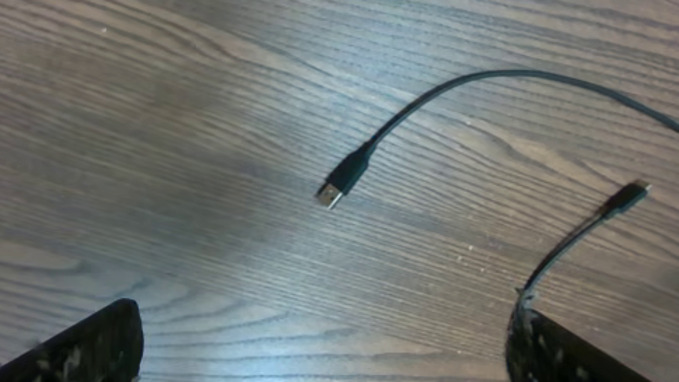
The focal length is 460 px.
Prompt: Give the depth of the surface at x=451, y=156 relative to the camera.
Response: 0.307 meters

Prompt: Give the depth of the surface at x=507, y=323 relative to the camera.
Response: 0.343 meters

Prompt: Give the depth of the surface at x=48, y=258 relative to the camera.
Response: 0.277 meters

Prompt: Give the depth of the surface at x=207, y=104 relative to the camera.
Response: 0.273 meters

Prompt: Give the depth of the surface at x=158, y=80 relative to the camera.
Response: 0.266 meters

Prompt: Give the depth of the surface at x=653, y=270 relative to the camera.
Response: 0.355 meters

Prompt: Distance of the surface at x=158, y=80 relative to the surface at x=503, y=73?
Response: 0.220 meters

